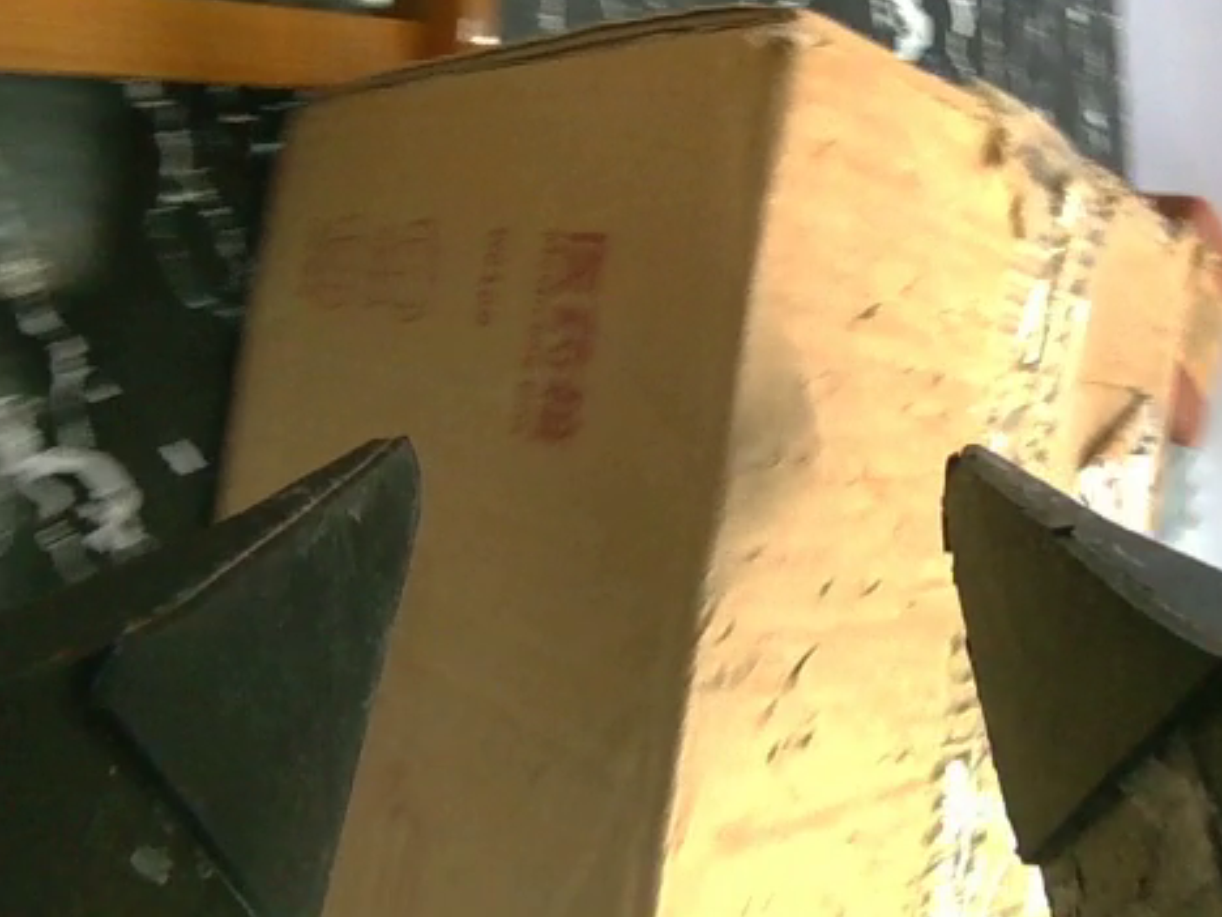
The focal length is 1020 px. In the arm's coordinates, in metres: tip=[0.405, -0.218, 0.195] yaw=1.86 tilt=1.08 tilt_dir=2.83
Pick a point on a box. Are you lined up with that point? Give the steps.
Box: at (680, 283)
Where the gripper would land, going straight down: (185, 374)
Gap right in the image ≈ 0.010 m
Gap up in the image ≈ 0.026 m
Image right, in the arm's axes = (cos(yaw), sin(yaw)) = (cos(1.86), sin(1.86)) = (-0.285, 0.958)
Image up, in the arm's axes = (-sin(yaw), cos(yaw)) = (-0.958, -0.285)
Move = gap right * image right + gap up * image up = 0.010 * (-0.285, 0.958) + 0.026 * (-0.958, -0.285) = (-0.028, 0.002) m
Target = tip + move = (0.405, -0.218) + (-0.028, 0.002) = (0.377, -0.216) m
Length of the move = sqrt((-0.028)^2 + 0.002^2) = 0.028 m
Lined up (within 0.02 m)? 0.028 >= 0.02, so no
